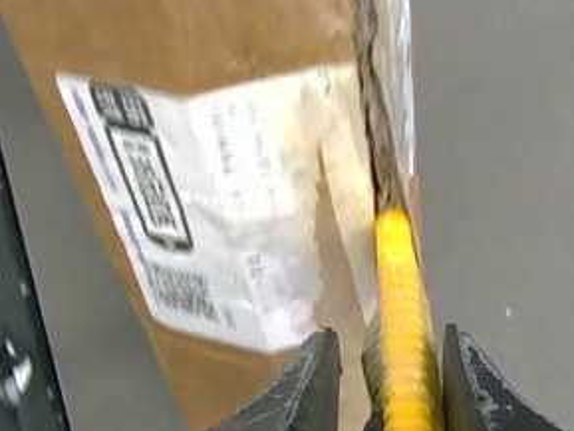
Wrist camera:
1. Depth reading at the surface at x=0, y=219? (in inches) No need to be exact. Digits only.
11
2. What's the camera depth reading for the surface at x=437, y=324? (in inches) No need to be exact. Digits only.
13
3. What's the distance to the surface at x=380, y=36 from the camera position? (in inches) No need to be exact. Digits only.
6
